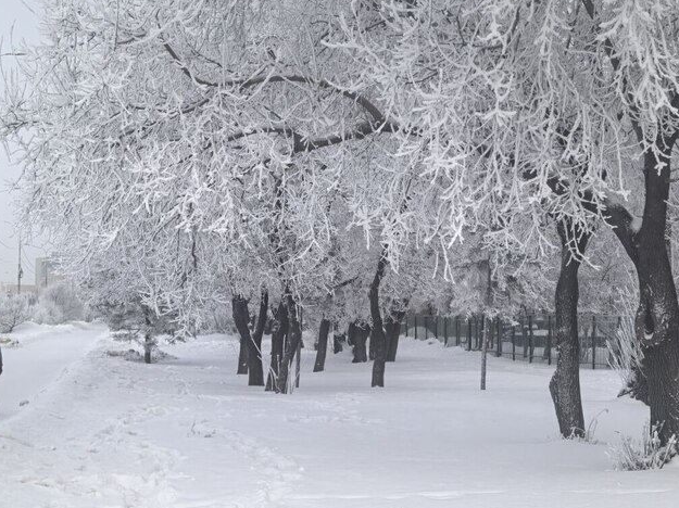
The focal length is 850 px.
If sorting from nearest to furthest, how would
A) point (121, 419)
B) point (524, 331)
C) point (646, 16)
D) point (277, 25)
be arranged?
point (646, 16), point (277, 25), point (121, 419), point (524, 331)

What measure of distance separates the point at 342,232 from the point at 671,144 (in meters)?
8.11

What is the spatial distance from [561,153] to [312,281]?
12340mm

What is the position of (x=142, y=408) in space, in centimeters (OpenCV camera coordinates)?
(-367, 289, 1588)

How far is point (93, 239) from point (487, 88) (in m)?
4.44

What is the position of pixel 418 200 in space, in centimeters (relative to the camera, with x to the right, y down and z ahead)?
(85, -58, 911)

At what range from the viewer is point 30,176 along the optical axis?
948 centimetres

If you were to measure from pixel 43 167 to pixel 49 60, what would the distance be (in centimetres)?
128

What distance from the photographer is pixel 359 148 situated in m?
10.4

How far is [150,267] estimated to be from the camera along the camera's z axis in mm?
13510

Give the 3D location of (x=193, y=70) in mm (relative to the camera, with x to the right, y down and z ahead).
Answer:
(-1508, -1907, 8815)

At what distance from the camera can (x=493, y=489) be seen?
7431mm

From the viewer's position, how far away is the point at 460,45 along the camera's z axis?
7516 mm

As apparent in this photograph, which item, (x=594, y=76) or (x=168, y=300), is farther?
(x=168, y=300)

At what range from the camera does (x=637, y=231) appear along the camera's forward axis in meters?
9.08

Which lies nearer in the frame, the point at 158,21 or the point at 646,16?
the point at 646,16

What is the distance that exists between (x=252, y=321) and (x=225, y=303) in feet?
38.0

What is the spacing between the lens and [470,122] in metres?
8.09

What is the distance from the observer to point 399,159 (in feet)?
28.0

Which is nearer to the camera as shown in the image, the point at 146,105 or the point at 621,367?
the point at 146,105

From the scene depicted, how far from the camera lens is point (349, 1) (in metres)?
8.89

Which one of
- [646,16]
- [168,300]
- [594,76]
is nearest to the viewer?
[646,16]

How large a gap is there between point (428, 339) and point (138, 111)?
4962 cm
